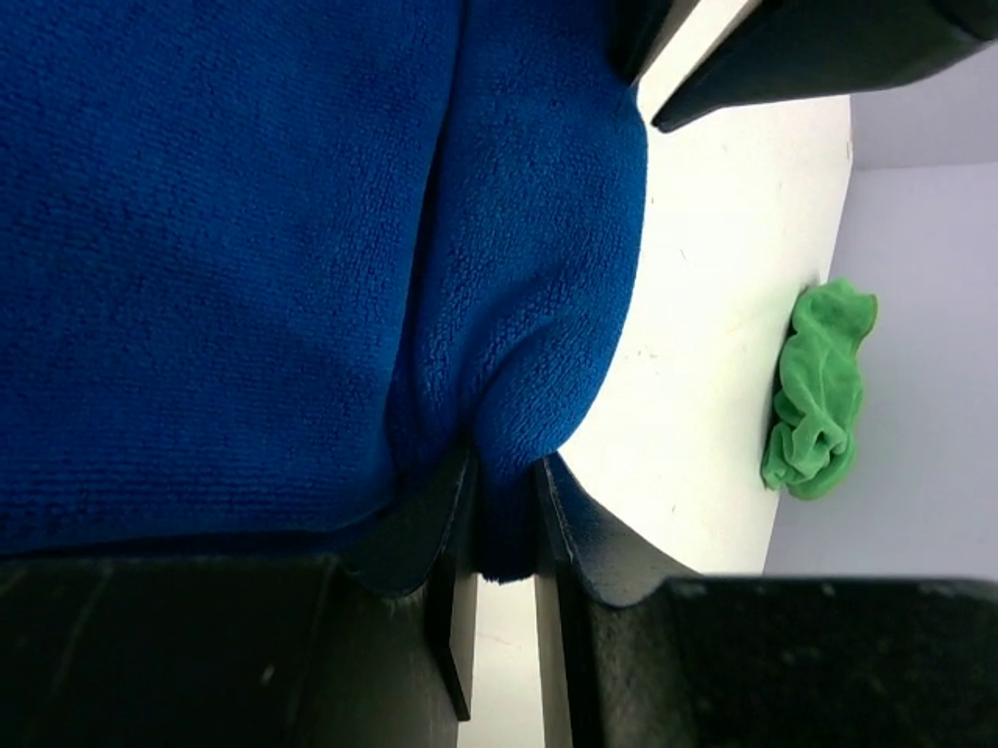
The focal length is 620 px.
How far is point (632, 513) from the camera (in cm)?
30.1
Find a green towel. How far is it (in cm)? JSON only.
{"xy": [808, 458], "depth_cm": 50.0}
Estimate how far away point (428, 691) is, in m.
0.060
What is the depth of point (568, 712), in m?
0.069
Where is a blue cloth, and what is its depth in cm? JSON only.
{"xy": [320, 237], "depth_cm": 12.1}
